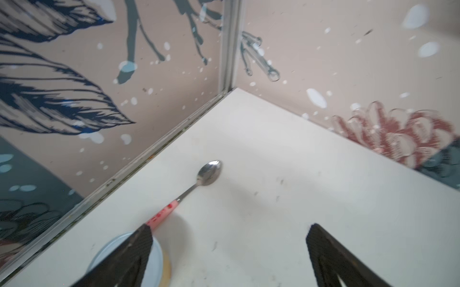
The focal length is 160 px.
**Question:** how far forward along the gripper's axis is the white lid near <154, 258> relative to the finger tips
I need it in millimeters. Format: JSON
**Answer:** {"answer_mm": 39}

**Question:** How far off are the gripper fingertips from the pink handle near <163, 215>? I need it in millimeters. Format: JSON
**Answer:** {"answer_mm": 193}

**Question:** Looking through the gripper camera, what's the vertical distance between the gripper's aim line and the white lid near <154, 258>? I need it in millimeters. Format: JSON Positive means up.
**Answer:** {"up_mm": -97}

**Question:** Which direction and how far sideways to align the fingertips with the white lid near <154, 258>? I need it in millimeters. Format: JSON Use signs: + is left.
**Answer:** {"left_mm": 81}

